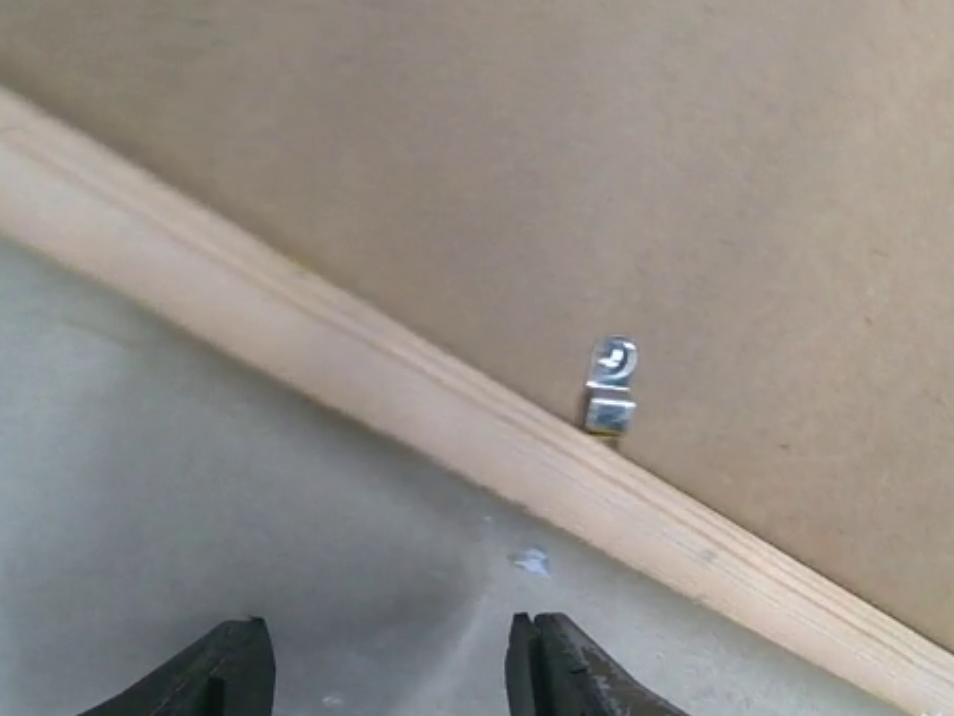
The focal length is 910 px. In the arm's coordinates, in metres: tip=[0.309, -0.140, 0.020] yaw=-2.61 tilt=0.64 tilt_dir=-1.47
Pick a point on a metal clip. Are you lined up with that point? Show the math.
Metal clip: at (613, 356)
Spot straight below the gripper: (382, 615)
Gap right in the picture ≈ 0.038 m
Gap up in the picture ≈ 0.044 m
Picture right, in the arm's axes = (cos(yaw), sin(yaw)) = (cos(-2.61), sin(-2.61)) = (-0.862, -0.507)
Picture up, in the arm's axes = (-sin(yaw), cos(yaw)) = (0.507, -0.862)
Move = gap right × picture right + gap up × picture up = 0.038 × (-0.862, -0.507) + 0.044 × (0.507, -0.862) = (-0.010, -0.057) m
New position = tip + move = (0.309, -0.140) + (-0.010, -0.057) = (0.299, -0.197) m
Length of the move = √((-0.010)² + (-0.057)²) = 0.058 m
Lined up (within 0.02 m)? 0.058 ≥ 0.02, so no
